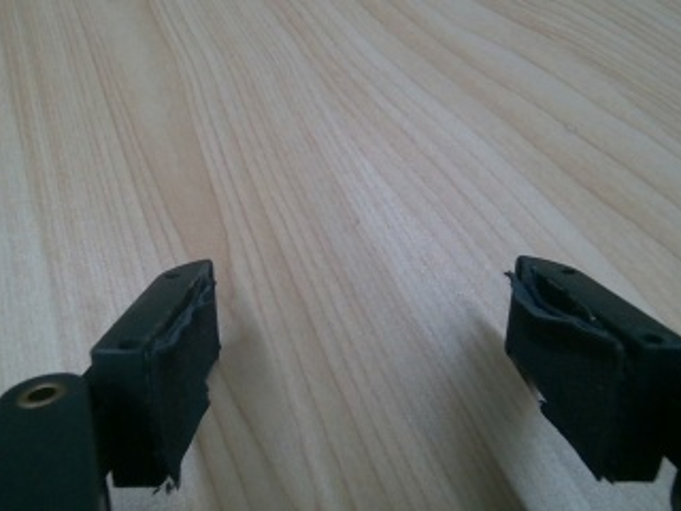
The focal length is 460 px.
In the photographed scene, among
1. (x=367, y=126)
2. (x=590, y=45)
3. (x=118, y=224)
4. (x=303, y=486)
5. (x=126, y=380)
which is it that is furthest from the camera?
(x=590, y=45)

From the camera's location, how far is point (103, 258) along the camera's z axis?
0.12m

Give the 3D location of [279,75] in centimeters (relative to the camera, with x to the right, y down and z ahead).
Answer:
(-2.0, -6.0, 15.2)

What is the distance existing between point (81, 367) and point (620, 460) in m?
0.10

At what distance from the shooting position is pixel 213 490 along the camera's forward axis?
9.0 cm

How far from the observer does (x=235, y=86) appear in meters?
0.15

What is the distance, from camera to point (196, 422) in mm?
88

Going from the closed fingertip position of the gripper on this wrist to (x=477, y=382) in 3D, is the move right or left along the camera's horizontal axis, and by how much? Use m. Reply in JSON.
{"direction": "right", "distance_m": 0.025}

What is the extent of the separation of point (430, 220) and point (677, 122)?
0.09 metres

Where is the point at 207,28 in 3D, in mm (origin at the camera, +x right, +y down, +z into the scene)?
(-48, -82, 164)

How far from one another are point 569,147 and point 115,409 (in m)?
0.14

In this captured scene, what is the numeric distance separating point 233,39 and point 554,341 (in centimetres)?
14.4

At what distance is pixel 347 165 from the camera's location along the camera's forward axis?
0.13 metres

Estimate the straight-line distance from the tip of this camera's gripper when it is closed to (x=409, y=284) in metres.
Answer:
0.01

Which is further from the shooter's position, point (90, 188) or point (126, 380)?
point (90, 188)

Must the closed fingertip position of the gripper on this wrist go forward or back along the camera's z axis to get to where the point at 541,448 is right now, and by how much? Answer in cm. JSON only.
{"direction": "back", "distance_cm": 1.7}

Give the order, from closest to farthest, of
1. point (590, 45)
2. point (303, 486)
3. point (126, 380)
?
1. point (126, 380)
2. point (303, 486)
3. point (590, 45)

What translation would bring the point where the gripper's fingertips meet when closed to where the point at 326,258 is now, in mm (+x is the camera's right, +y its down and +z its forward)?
(-8, -6, 4)

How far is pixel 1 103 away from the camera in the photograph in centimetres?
14.3

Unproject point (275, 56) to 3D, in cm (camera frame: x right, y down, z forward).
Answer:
(-2.2, -6.8, 15.7)

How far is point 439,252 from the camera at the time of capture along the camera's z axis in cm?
11.9

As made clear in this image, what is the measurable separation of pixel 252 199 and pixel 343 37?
77mm

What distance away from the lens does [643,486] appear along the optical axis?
0.08m

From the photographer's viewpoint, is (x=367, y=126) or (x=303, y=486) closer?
(x=303, y=486)

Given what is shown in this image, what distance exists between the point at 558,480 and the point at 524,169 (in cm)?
8.1

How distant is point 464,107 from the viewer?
0.15 meters
